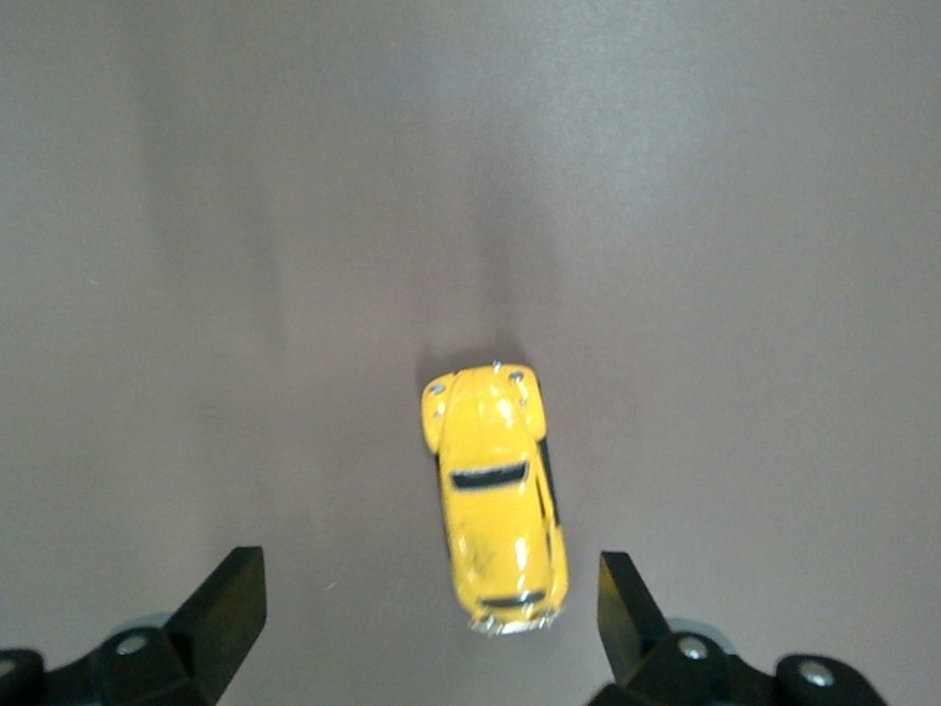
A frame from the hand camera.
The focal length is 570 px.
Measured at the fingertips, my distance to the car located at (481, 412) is 6cm.
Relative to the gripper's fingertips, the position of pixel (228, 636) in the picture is lower.
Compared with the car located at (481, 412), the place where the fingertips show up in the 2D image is lower.
